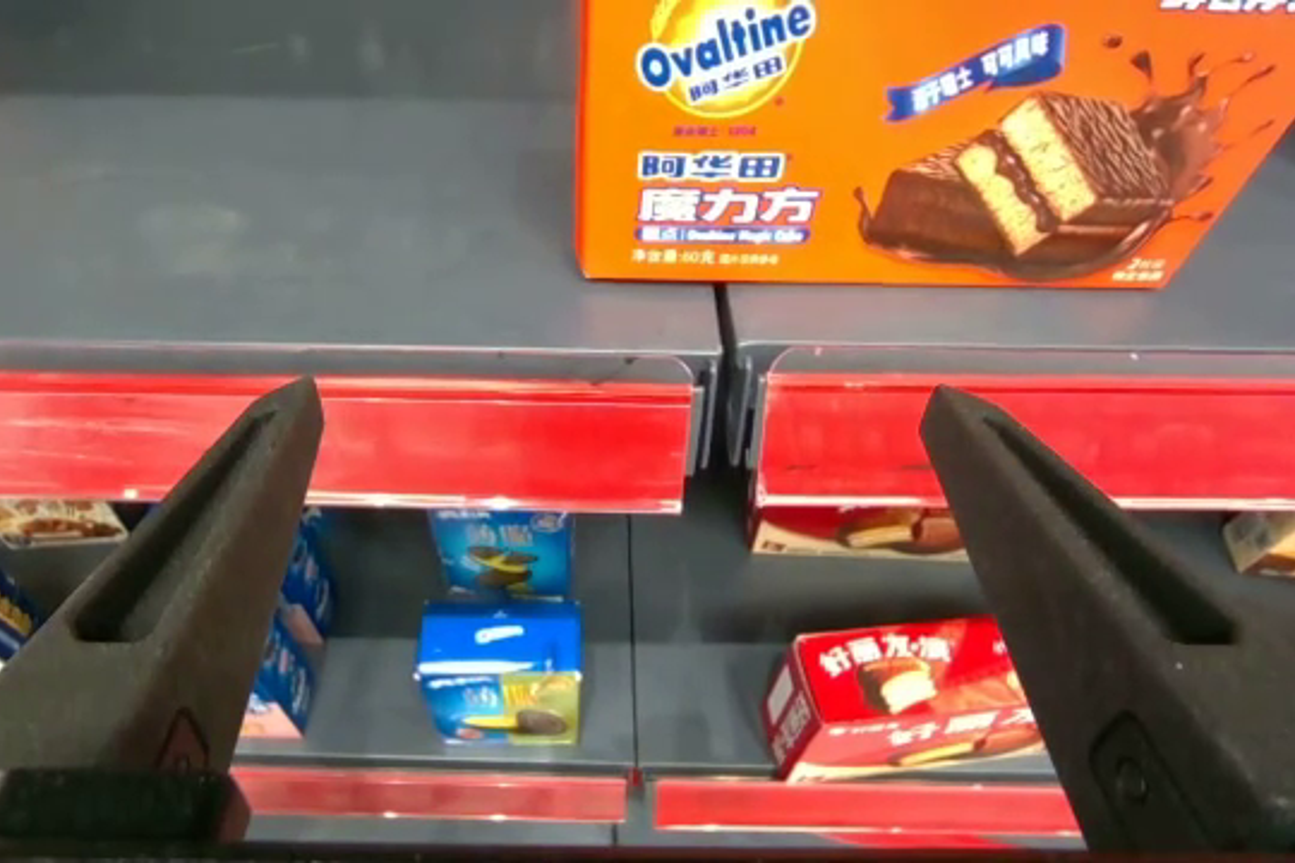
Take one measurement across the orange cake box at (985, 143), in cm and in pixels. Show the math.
True size ≈ 17.2 cm
Opposite edges: (579, 143), (1272, 143)
Size in the image = 1272 - 579 = 693 px
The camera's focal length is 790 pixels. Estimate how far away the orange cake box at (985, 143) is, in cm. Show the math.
Depth = focal length · true size / size in the image = 790 · 17.2 / 693 = 19.6 cm
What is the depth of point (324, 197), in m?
0.270
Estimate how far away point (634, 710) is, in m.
0.553
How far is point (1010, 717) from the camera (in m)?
0.463
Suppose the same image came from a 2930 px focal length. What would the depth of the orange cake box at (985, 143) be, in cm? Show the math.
Depth = focal length · true size / size in the image = 2930 · 17.2 / 693 = 72.7 cm
